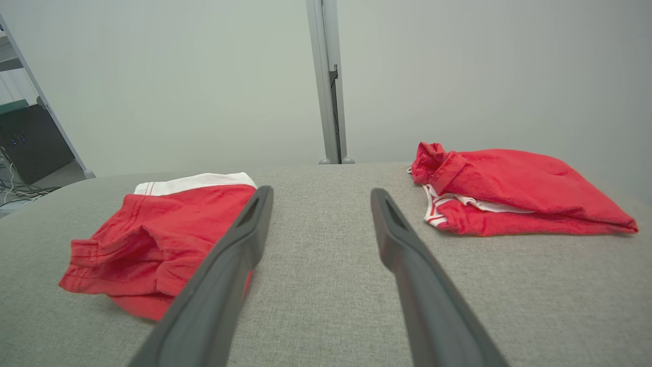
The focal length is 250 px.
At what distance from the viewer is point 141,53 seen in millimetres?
705

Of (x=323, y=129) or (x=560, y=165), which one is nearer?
(x=560, y=165)

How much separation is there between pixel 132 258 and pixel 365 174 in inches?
12.11

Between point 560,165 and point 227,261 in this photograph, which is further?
point 560,165

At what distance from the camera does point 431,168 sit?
342 mm

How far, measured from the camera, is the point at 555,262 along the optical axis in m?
0.218

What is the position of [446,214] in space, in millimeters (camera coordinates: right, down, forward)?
(129, 37, 261)

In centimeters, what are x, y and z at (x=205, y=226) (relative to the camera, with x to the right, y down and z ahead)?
(-11.6, 4.6, 24.3)

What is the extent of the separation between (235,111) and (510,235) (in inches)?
28.20

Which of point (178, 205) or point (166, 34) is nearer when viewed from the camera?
point (178, 205)

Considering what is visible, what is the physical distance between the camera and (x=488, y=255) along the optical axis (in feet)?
0.757

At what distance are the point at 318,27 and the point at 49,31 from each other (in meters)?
0.834

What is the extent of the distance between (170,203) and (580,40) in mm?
854

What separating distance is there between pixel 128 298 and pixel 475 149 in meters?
0.778

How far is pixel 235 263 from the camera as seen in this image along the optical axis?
0.071m

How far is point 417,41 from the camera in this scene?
58.9 centimetres

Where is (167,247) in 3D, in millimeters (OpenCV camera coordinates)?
(-124, 55, 197)

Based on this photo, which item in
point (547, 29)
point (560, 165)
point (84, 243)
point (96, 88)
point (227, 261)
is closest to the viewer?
point (227, 261)

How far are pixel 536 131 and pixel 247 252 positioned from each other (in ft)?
2.674

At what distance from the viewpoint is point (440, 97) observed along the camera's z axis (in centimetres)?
64.0

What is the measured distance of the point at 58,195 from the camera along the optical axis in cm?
50.7

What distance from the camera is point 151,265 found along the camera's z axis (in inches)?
8.28

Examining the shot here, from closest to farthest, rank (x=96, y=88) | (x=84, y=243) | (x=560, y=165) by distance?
(x=84, y=243) → (x=560, y=165) → (x=96, y=88)
